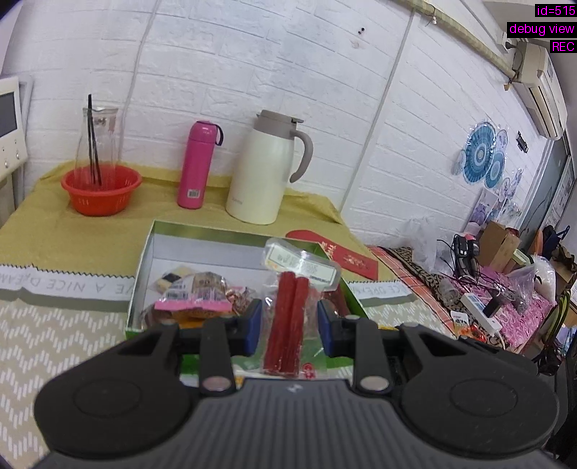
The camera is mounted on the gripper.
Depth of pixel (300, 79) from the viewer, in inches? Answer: 23.4 inches
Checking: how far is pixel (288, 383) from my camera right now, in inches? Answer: 2.4 inches
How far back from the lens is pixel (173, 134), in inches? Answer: 21.7 inches
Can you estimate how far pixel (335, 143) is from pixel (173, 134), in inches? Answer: 17.2 inches
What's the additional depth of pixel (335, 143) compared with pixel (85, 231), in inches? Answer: 14.3 inches
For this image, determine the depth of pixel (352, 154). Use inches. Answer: 30.3 inches
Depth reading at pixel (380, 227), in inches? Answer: 38.4 inches
